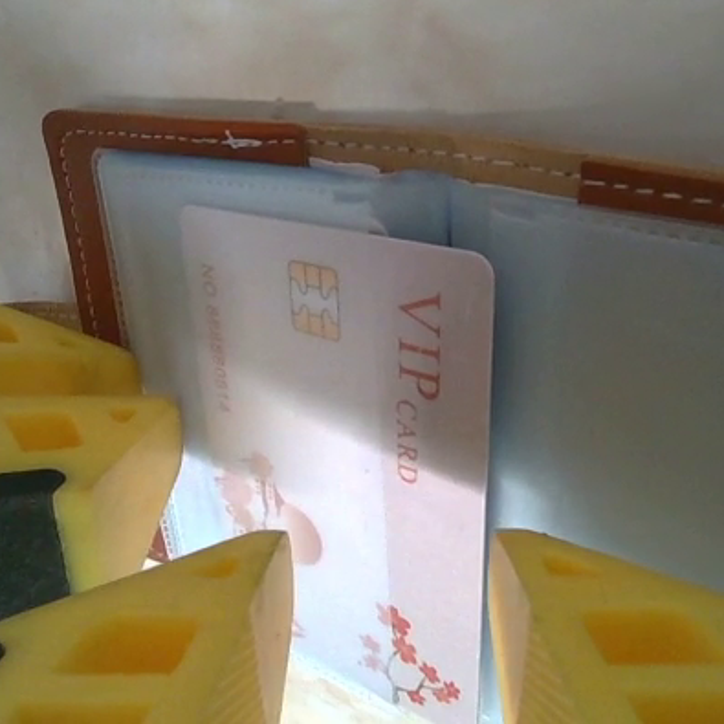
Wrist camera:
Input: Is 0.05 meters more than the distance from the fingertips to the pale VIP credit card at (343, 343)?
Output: yes
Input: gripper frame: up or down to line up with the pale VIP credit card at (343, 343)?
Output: up
